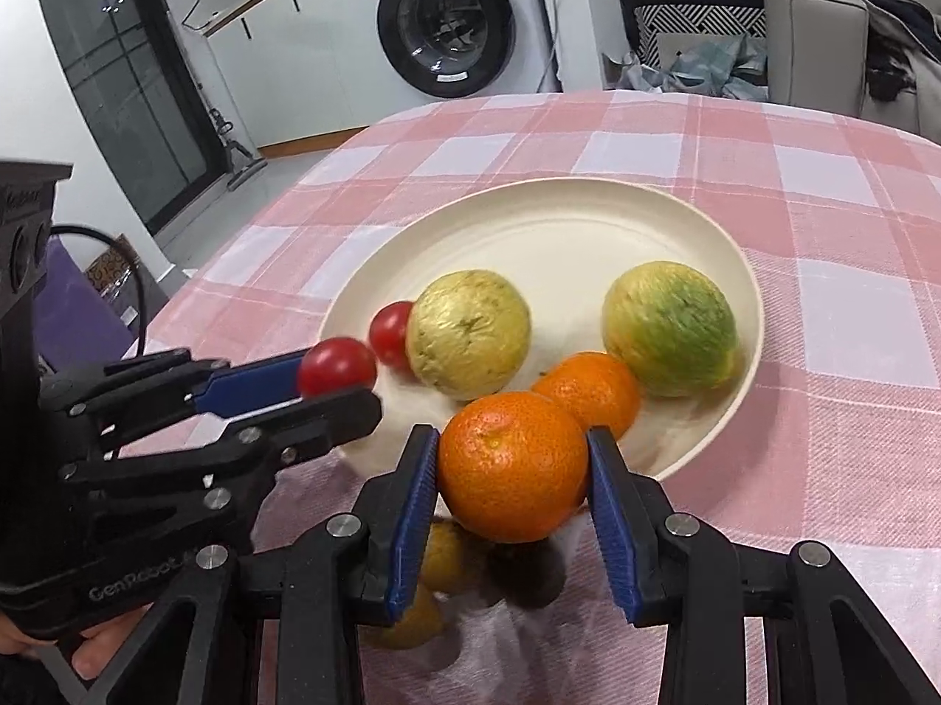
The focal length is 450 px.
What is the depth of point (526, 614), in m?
0.127
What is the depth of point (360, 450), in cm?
16.3
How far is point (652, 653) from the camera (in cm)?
10.9
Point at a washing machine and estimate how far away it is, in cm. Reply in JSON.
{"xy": [446, 1], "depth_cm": 124.4}
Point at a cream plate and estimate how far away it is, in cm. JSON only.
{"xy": [561, 237], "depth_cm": 24.7}
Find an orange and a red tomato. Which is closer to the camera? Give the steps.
Orange: at (511, 464), depth ≈ 10.1 cm
Red tomato: at (335, 364), depth ≈ 15.0 cm
Depths: 10.1 < 15.0
Closer to the camera: orange
